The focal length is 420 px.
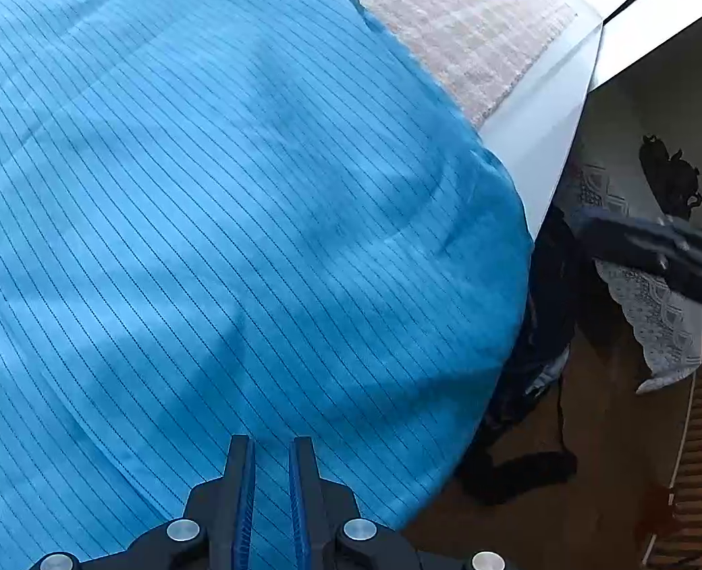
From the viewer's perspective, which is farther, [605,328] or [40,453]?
[605,328]

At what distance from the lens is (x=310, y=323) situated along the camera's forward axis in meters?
0.137

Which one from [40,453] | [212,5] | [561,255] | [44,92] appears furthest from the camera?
[561,255]

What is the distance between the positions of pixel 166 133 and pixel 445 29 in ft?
0.879

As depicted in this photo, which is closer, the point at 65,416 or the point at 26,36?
the point at 65,416

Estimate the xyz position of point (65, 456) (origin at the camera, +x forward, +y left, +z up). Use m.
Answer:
(0.089, 0.079, -0.047)

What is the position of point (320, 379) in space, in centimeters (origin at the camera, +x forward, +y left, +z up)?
(13.4, 1.0, -3.1)

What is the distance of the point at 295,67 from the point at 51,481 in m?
0.187

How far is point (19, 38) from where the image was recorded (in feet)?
0.393

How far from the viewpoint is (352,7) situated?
0.202m

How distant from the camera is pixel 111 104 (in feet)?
0.426

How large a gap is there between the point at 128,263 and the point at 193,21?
0.425 ft

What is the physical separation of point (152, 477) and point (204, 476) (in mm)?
15

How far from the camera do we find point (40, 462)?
86mm

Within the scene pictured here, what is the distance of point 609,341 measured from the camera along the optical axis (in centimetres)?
96.5

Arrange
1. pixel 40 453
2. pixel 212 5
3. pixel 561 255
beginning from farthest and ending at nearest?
pixel 561 255 → pixel 212 5 → pixel 40 453

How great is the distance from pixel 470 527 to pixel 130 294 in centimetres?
71.5

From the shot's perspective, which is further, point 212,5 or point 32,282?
point 212,5

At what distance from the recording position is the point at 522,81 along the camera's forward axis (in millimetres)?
319

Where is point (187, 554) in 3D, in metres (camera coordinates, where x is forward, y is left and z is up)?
(0.061, 0.029, -0.050)

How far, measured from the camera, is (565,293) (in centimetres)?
71.0

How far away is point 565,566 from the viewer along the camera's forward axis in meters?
0.727

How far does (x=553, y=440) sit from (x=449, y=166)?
0.786 meters
